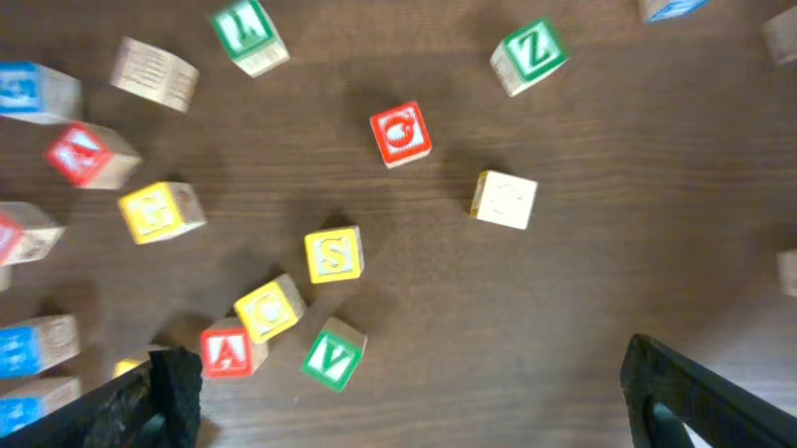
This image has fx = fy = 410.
> Once the picture is rotated 180 degrees, which would have the larger top-origin y pixel value, the red-faced cube at 396,125 or the yellow-faced cube at 336,260?
The red-faced cube.
> Suppose you stand behind the camera facing the same way. Which shoulder, right or left, is the red-lettered cube at 233,356 farther from?
Right.
> In Hebrew reading order, which of the red-faced cube at 396,125 or the red-lettered cube at 233,356 would be read last?
The red-lettered cube.
> Cropping slivers off the image's lower edge, which object is lost sooner, the red-faced cube at 396,125 or the red-lettered cube at 233,356?
The red-lettered cube.
